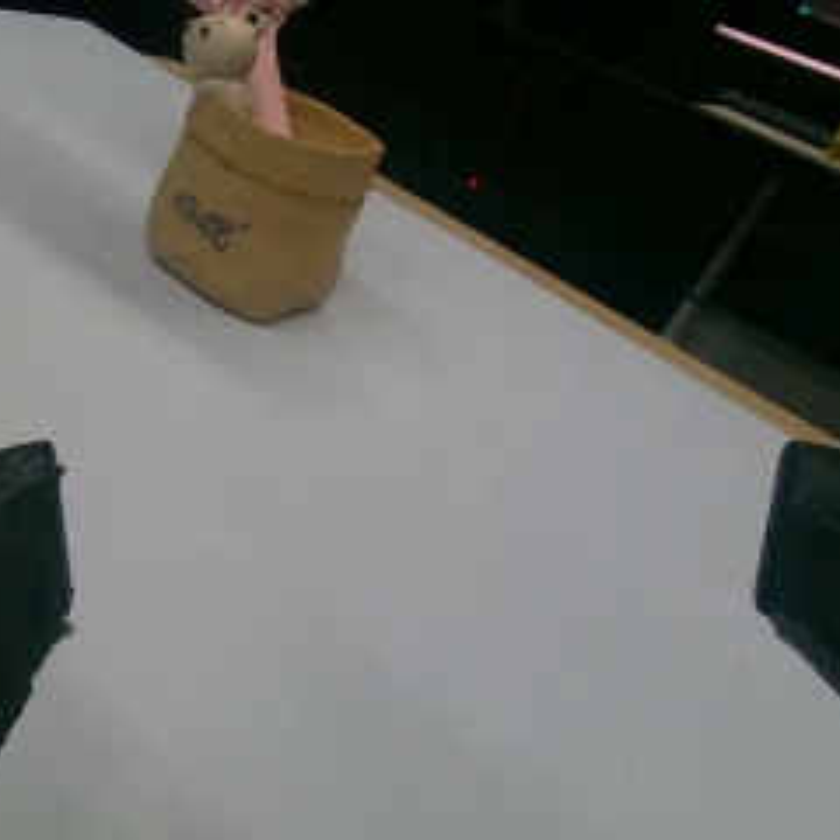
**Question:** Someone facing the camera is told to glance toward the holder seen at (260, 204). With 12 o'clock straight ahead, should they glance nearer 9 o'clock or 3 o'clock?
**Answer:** 3 o'clock

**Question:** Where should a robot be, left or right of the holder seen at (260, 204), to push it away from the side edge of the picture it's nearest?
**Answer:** Left

